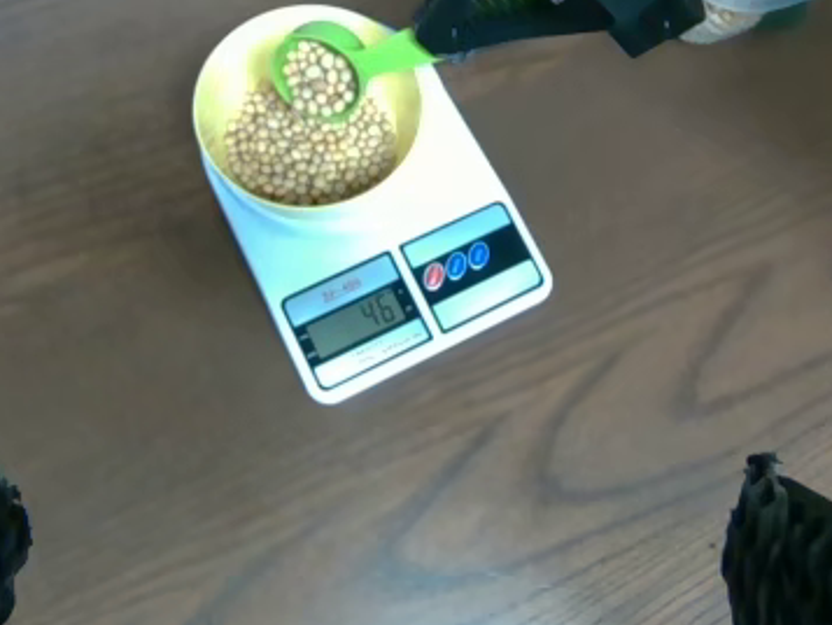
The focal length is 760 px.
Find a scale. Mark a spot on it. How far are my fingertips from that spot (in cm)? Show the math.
Where the fingertips would meet: at (375, 518), depth ~ 9.5 cm
Scale: at (390, 276), depth ~ 42.2 cm
Ahead = object depth - fingertip depth = 42.2 - 9.5 = 32.7 cm
Right of the fingertips ~ 0.5 cm
Down from the fingertips ~ -1.9 cm
Distance = sqrt(ahead**2 + right**2 + down**2) = sqrt(32.7**2 + 0.5**2 + (-1.9)**2) = 32.8 cm
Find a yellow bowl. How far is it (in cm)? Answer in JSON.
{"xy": [234, 71], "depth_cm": 40.7}
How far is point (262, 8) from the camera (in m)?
0.506
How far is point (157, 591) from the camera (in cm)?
37.8
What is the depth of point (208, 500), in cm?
39.4
